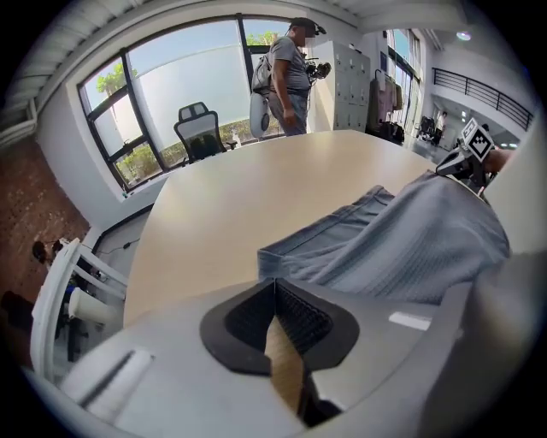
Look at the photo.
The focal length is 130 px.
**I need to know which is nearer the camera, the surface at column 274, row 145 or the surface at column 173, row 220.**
the surface at column 173, row 220

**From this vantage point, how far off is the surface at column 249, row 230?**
about 17.6 centimetres

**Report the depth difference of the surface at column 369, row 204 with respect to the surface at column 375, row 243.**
about 3.8 centimetres

